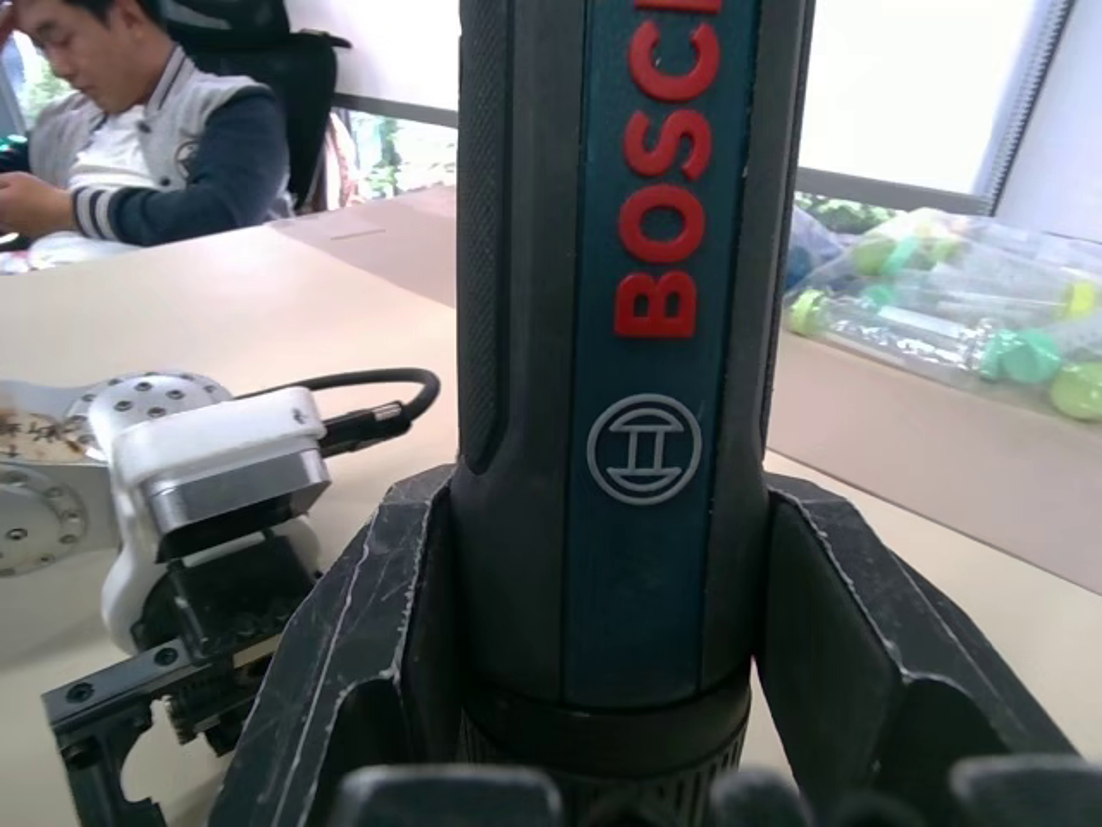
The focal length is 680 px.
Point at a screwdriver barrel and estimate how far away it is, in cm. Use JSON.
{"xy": [629, 312], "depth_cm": 6.4}
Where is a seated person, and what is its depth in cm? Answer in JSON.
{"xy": [130, 136], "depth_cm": 117.1}
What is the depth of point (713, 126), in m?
0.063
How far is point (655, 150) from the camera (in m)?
0.061
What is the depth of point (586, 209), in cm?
6.2
